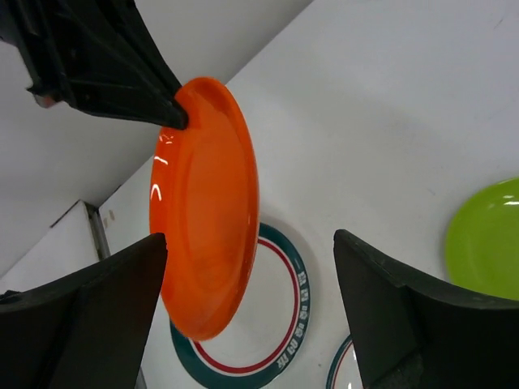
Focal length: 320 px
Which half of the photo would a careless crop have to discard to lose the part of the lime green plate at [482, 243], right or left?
right
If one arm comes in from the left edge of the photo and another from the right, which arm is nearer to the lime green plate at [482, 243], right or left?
right
